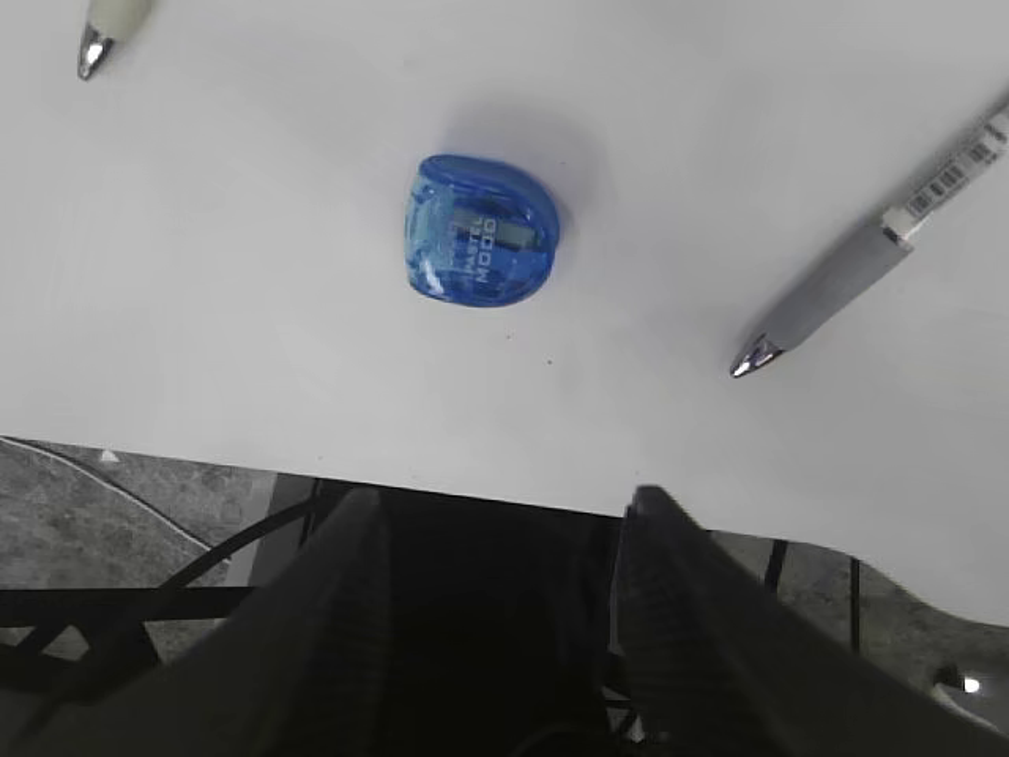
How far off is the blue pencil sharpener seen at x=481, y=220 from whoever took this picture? around 19.8 cm
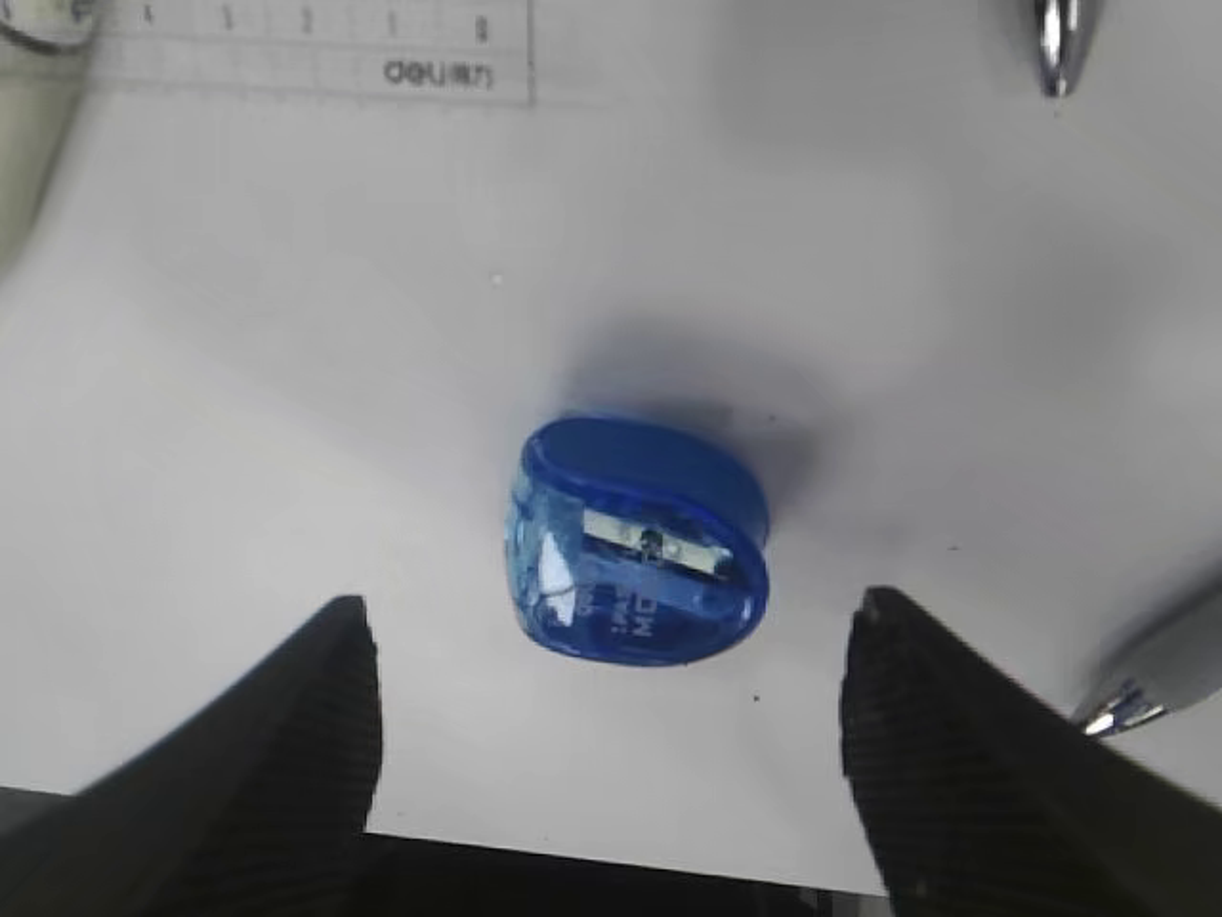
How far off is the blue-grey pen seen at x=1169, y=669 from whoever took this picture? around 14.5 cm
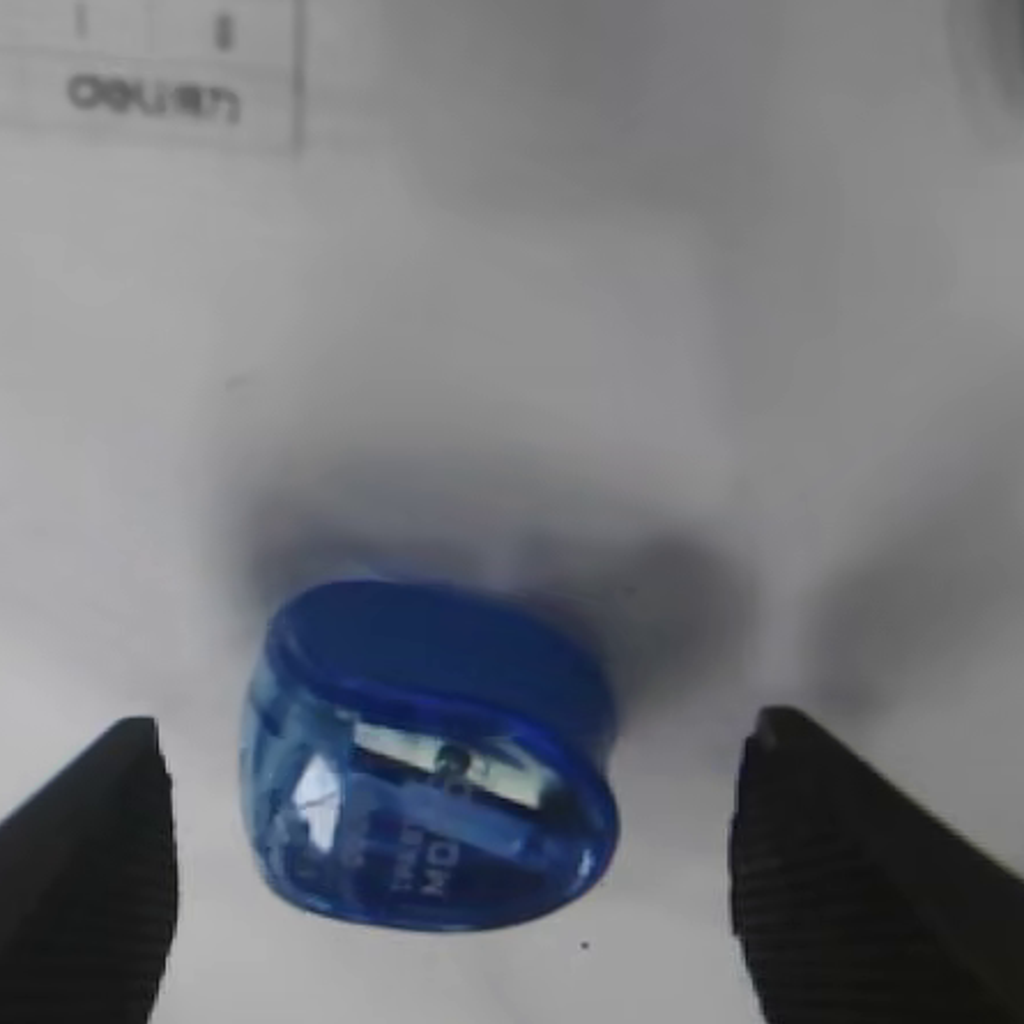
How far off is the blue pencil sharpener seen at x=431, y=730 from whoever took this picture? around 11.2 cm
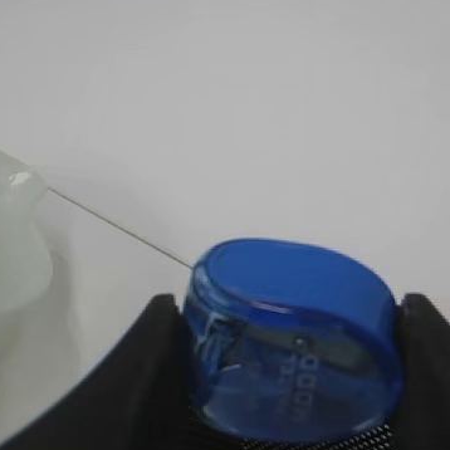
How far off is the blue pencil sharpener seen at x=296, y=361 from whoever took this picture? around 10.8 cm
